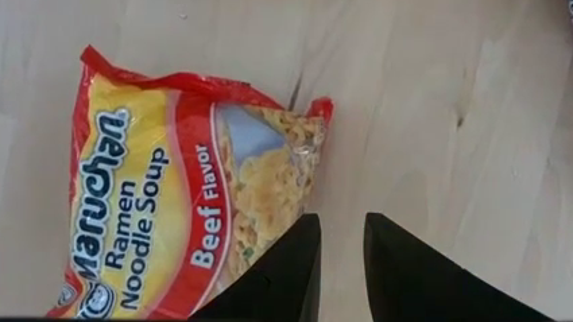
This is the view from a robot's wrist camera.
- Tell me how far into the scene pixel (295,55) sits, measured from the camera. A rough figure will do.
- About 23 centimeters from the camera.
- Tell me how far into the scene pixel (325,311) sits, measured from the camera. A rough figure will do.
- Pixel (325,311) sits about 24 centimeters away.
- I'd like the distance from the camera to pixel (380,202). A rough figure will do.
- Estimated at 23 centimeters.
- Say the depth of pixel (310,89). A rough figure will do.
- Its depth is about 23 centimeters.
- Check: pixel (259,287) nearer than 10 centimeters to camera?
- Yes.
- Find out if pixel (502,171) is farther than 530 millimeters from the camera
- No.
